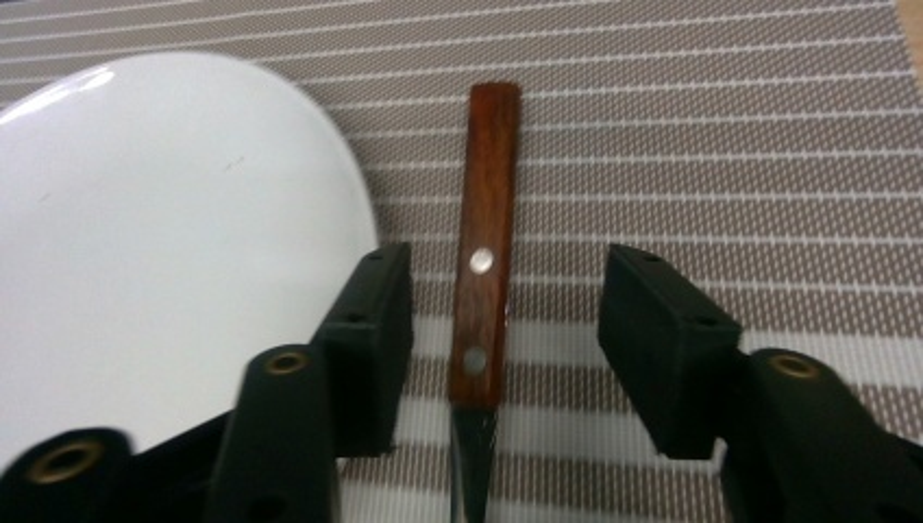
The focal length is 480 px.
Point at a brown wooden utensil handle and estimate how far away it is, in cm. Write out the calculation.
Position in the image: (486, 240)
Edges: (474, 406), (494, 84)
Apparent size = √((494 − 474)² + (406 − 84)²) = 323 px
Actual size ≈ 9.5 cm
Depth = focal length × actual size ÷ apparent size = 480 × 9.5 ÷ 323 = 14.1 cm
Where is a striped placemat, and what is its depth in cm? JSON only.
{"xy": [721, 134], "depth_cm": 13.7}
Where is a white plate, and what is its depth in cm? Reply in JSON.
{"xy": [188, 223], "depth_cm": 16.0}
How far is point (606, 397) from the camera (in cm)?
12.0
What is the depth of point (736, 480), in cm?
6.8
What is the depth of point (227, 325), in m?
0.144
